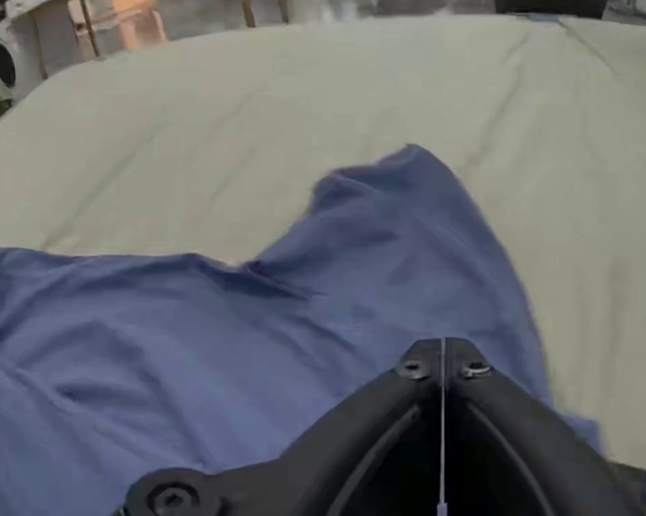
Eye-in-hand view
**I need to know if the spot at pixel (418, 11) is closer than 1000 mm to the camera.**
No

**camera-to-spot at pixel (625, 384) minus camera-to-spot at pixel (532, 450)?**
Something like 114 mm.

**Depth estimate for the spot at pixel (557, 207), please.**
Somewhere near 291 mm.

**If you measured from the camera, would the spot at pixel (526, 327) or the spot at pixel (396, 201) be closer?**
That would be the spot at pixel (526, 327).

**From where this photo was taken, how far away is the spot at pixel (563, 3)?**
That's 1516 mm.

